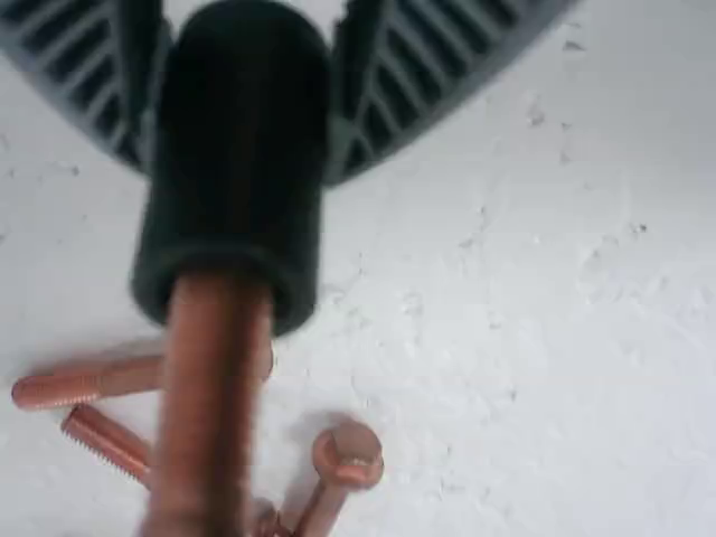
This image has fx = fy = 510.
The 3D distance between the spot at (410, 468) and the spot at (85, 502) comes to 13.6 cm.
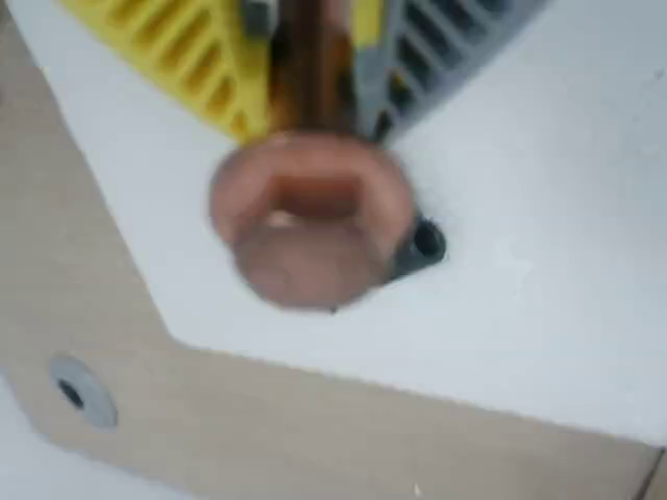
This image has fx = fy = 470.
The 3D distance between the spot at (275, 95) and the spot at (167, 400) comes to 16.0 cm.
